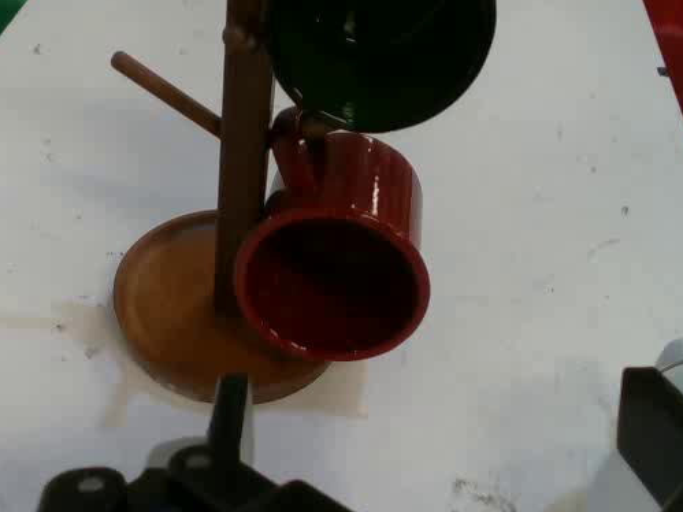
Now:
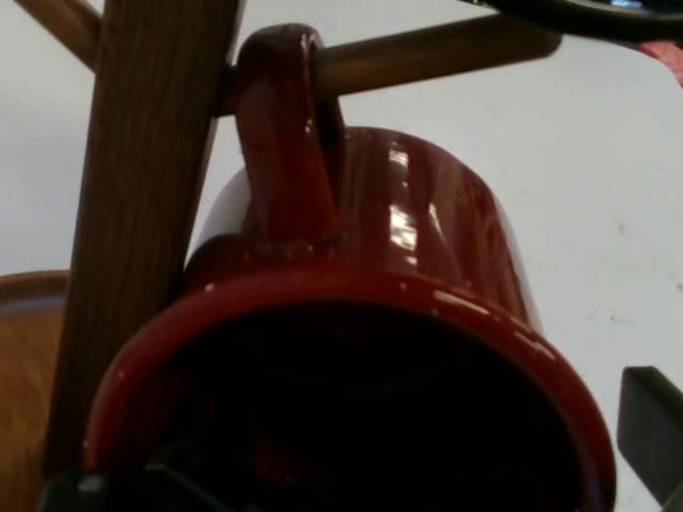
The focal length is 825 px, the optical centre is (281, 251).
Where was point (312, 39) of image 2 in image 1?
[301, 114]
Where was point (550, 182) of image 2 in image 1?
[519, 108]
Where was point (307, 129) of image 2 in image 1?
[299, 152]
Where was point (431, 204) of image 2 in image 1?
[357, 175]
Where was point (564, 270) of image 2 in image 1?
[515, 172]
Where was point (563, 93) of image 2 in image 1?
[545, 30]
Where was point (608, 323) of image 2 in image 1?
[538, 204]
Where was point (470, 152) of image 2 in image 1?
hidden
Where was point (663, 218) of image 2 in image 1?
[600, 124]
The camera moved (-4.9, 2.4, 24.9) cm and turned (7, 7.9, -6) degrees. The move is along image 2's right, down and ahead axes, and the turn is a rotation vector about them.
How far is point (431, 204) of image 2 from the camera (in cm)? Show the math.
In image 1: (357, 175)
Lens distortion: small
Without the rotation = (357, 175) rotated by (-7, -7.9, 6) degrees = (245, 278)
Parallax in x = 245 - 431 = -186 px
Pixels from centre = 245 - 281 = -36 px
Depth = (focal length * move right - pixels from centre * move ahead) / parallax = (825 * (-4.9) - (-36) * 24.9) / (-186) = (-4042.5 - (-896.4)) / (-186) = -3146.1 / (-186) = 16.9 cm
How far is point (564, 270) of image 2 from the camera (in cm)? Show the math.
In image 1: (515, 172)
Lens distortion: small
Without the rotation = (515, 172) rotated by (-7, -7.9, 6) degrees = (397, 292)
Parallax in x = 397 - 564 = -167 px
Pixels from centre = 397 - 281 = 116 px
Depth = (focal length * move right - pixels from centre * move ahead) / parallax = (825 * (-4.9) - 116 * 24.9) / (-167) = (-4042.5 - 2888.4) / (-167) = -6930.9 / (-167) = 41.5 cm
